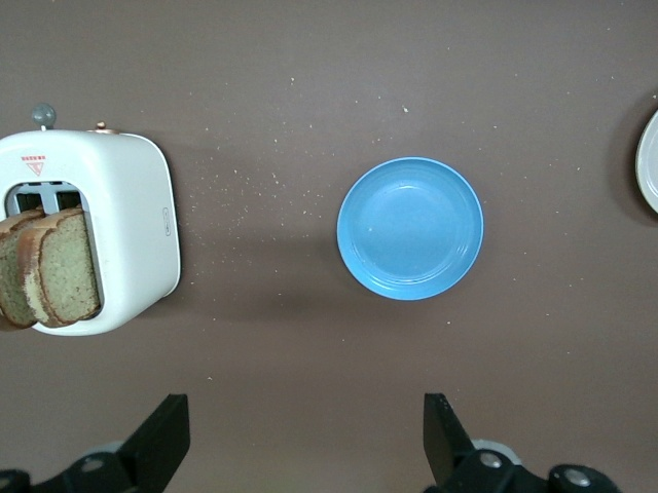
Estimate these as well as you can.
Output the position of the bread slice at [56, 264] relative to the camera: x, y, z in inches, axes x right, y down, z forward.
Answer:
(-10.2, 0.5, 14.5)
